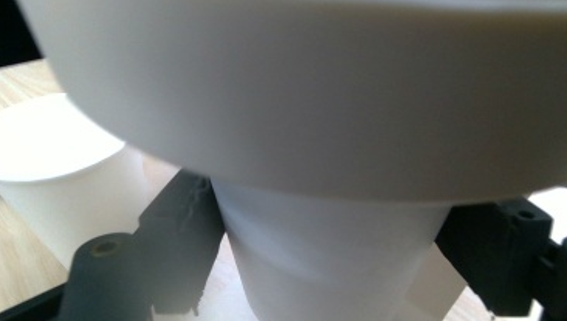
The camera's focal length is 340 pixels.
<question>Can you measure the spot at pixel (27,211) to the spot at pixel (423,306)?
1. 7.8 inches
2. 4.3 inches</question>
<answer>1. 7.8 inches</answer>
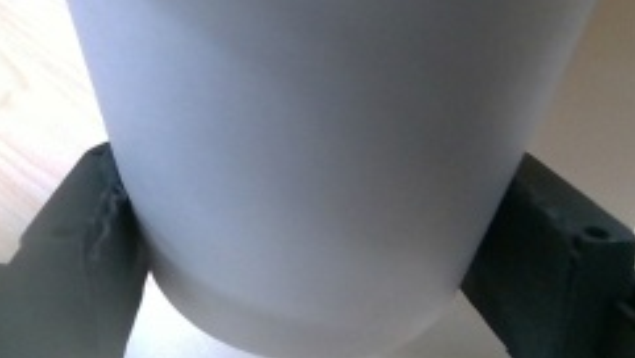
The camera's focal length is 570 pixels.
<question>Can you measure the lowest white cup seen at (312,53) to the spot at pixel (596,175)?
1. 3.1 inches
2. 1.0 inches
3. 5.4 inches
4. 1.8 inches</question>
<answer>1. 3.1 inches</answer>
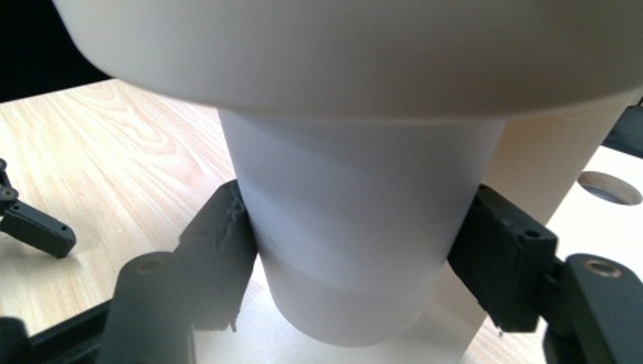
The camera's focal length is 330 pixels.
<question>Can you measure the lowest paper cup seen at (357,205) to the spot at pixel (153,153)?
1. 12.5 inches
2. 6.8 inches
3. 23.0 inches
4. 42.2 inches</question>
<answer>1. 12.5 inches</answer>
